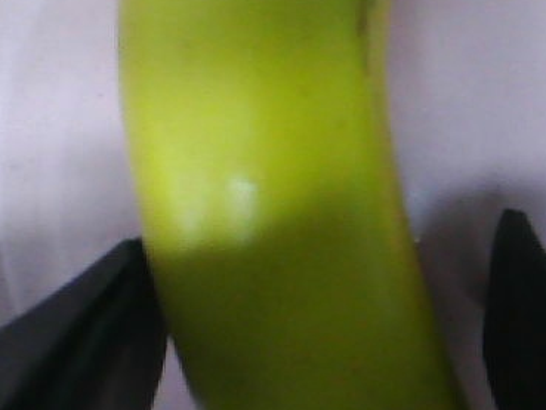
depth of point (111, 165)
Answer in cm. Return JSON.
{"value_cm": 13.7}
depth of point (93, 52)
Answer in cm. Return JSON.
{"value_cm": 13.5}
depth of point (468, 43)
Answer in cm. Return JSON.
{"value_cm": 13.0}
depth of point (437, 317)
Answer in cm. Return JSON.
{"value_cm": 13.6}
depth of point (261, 24)
Answer in cm. Return JSON.
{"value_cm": 9.1}
depth of point (173, 246)
Answer in cm. Return JSON.
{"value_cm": 9.8}
